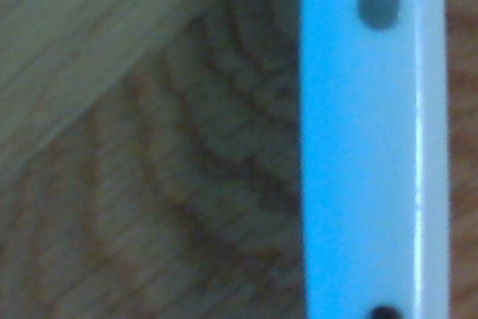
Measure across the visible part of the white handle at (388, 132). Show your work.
Physical size ≈ 1.5 cm
Opposite edges: (299, 135), (447, 131)
Apparent size = √((447 − 299)² + (135 − 131)²) = 148 px
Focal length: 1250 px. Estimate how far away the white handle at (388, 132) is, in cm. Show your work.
Distance = focal length × physical size ÷ apparent size = 1250 × 1.5 ÷ 148 = 12.7 cm
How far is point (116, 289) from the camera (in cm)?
14.6
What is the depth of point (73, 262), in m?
0.15
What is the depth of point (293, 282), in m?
0.15
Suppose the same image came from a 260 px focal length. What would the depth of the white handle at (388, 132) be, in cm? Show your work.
Distance = focal length × physical size ÷ apparent size = 260 × 1.5 ÷ 148 = 2.6 cm
